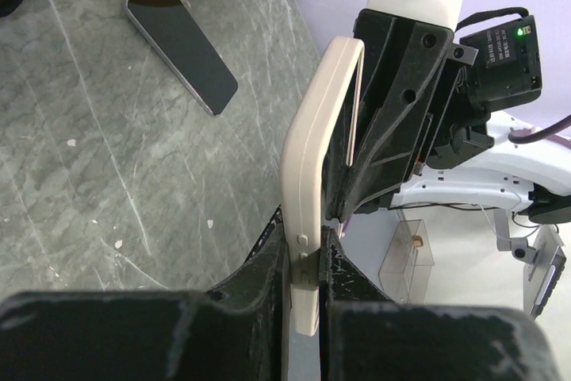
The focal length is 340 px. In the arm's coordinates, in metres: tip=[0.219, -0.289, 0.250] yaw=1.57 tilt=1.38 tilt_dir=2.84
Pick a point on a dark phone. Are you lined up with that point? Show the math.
Dark phone: at (162, 19)
Going straight down, the gripper lands at: (63, 262)
Error right in the picture ≈ 0.028 m
Error up in the picture ≈ 0.263 m
Picture right, in the arm's axes = (cos(yaw), sin(yaw)) = (cos(1.57), sin(1.57)) = (0.001, 1.000)
Picture up, in the arm's axes = (-sin(yaw), cos(yaw)) = (-1.000, 0.001)
Move = error right × picture right + error up × picture up = 0.028 × (0.001, 1.000) + 0.263 × (-1.000, 0.001) = (-0.263, 0.028) m
Goal = tip + move = (0.219, -0.289) + (-0.263, 0.028) = (-0.044, -0.261) m
Length of the move = √((-0.263)² + 0.028²) = 0.264 m
Lined up (within 0.02 m)? 0.264 ≥ 0.02, so no
